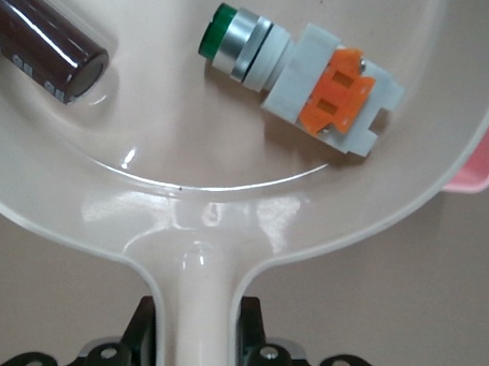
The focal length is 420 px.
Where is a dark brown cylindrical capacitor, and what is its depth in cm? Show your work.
Pixel: (4, 11)
Endpoints: (12, 61), (56, 9)
Span in pixels = √((56 − 12)² + (61 − 9)²) = 68 px
Physical span ≈ 2.7 cm
Distance from the camera = focal length × physical span ÷ span in pixels = 420 × 2.7 ÷ 68 = 16.7 cm
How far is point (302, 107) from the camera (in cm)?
17.0
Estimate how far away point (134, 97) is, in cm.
17.7
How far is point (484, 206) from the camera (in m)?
0.39
